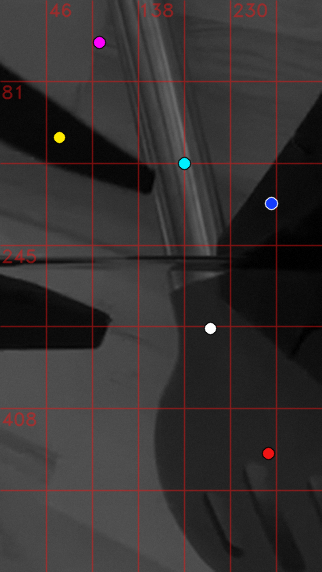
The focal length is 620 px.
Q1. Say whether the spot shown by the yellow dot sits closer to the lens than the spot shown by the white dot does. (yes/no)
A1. yes

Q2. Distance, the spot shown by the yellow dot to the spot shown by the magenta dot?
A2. approximately 133 millimetres

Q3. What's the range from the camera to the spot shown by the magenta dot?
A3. approximately 207 millimetres

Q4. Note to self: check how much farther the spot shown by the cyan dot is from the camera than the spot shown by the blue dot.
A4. approximately 83 millimetres

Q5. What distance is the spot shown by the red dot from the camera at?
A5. approximately 153 millimetres

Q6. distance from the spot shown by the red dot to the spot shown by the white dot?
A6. approximately 34 millimetres

